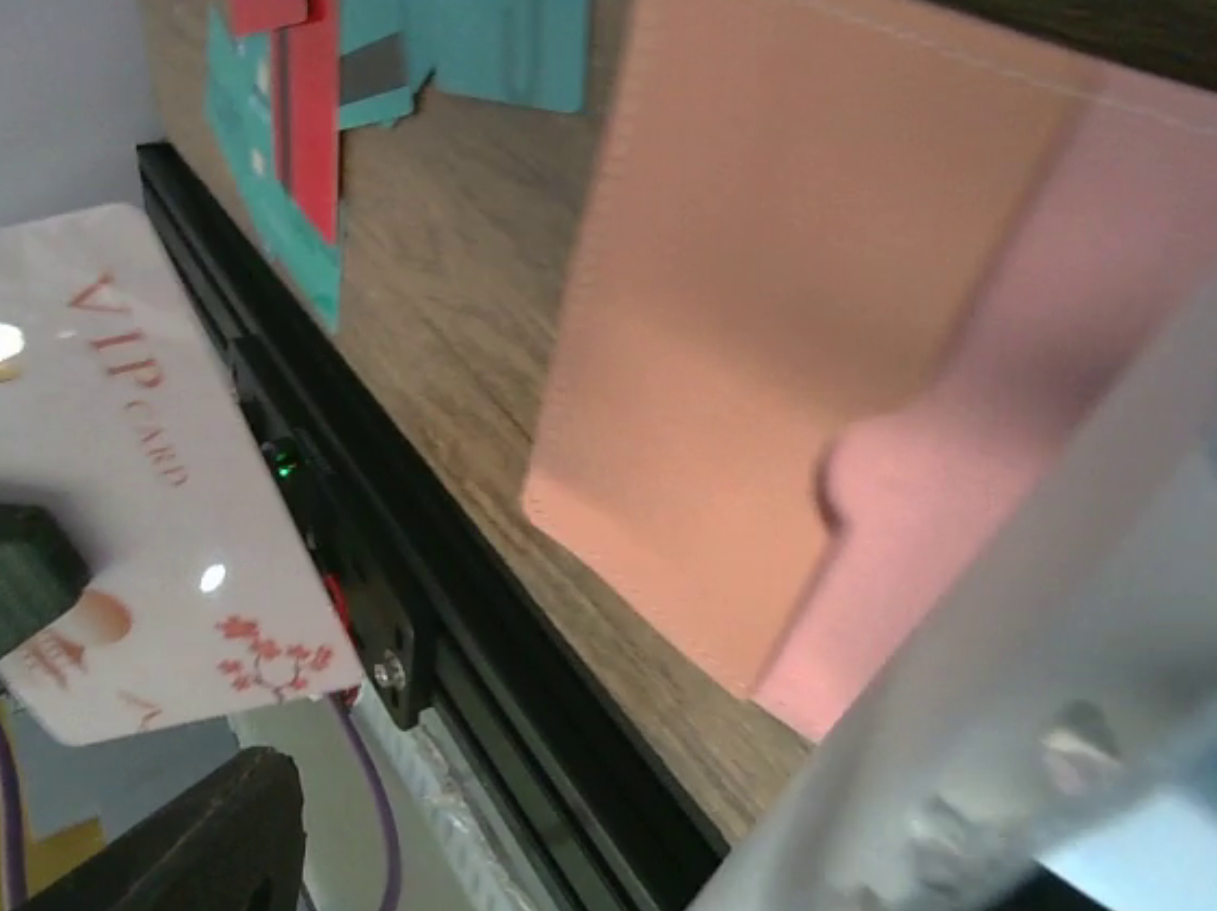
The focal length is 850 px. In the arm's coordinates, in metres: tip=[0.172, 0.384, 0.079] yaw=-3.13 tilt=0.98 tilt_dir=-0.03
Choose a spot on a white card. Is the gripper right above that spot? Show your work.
White card: pixel (111, 425)
Spot straight below the gripper: (879, 643)
Gap right in the picture ≈ -0.055 m
Gap up in the picture ≈ 0.035 m
Picture right, in the arm's axes = (cos(yaw), sin(yaw)) = (cos(-3.13), sin(-3.13)) = (-1.000, -0.012)
Picture up, in the arm's axes = (-sin(yaw), cos(yaw)) = (0.012, -1.000)
Move = gap right × picture right + gap up × picture up = -0.055 × (-1.000, -0.012) + 0.035 × (0.012, -1.000) = (0.055, -0.034) m
Goal = tip + move = (0.172, 0.384) + (0.055, -0.034) = (0.227, 0.350) m
Distance to move = √(0.055² + (-0.034)²) = 0.065 m
Lined up (within 0.02 m)? 0.065 ≥ 0.02, so no
